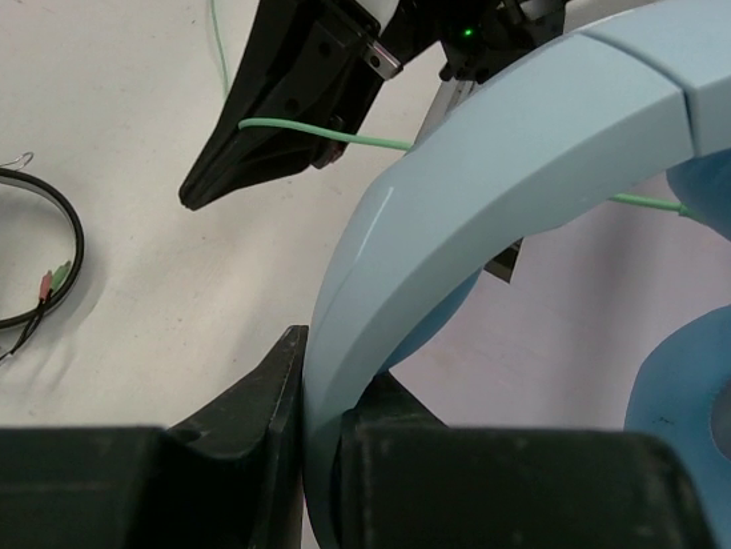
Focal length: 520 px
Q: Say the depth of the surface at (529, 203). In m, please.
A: roughly 0.068 m
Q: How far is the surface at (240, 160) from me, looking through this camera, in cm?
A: roughly 27.6 cm
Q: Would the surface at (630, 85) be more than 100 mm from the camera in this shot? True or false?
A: false
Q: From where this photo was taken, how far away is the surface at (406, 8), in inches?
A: roughly 11.5 in
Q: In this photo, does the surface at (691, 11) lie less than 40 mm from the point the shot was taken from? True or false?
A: false
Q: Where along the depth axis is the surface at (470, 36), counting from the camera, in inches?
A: roughly 13.1 in
